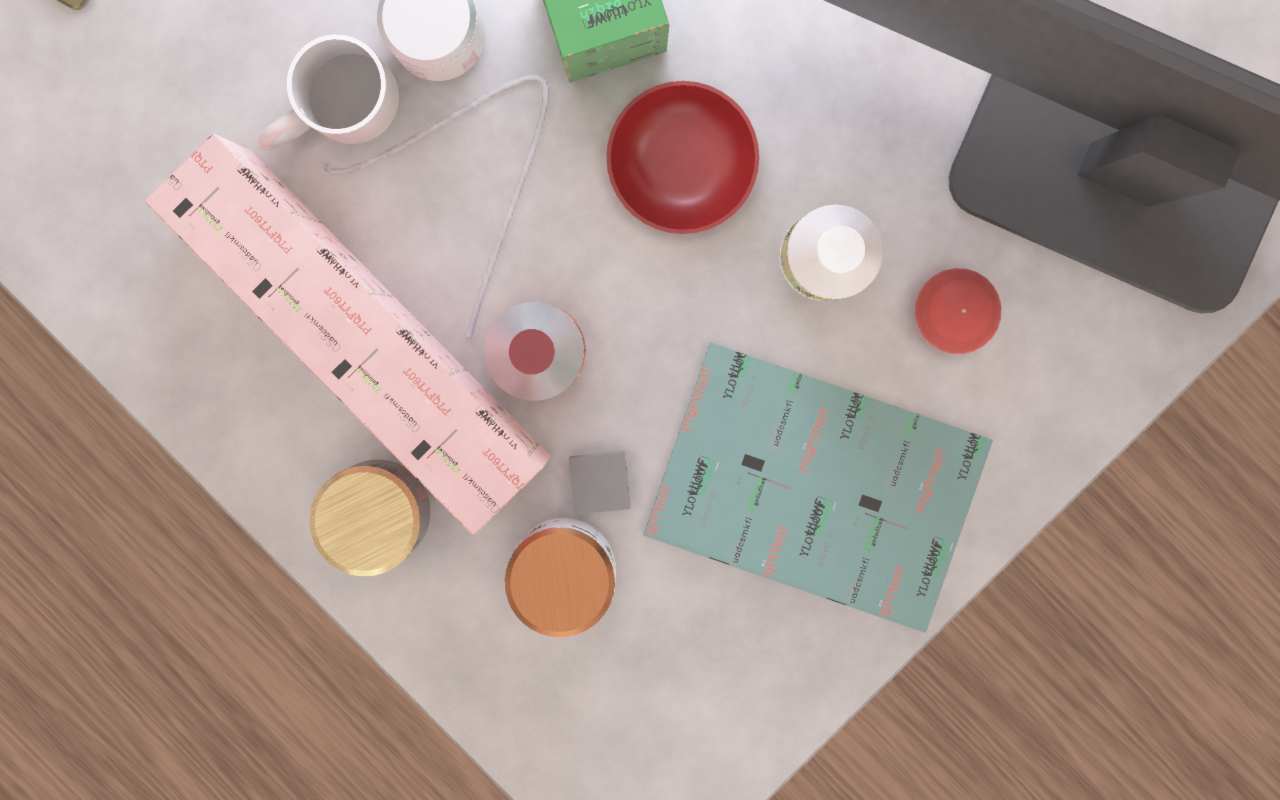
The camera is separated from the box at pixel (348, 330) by 1.90 m.
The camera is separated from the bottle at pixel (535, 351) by 1.94 m.
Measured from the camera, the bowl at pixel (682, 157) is 2.08 m away.
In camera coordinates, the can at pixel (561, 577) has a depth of 1.98 m.
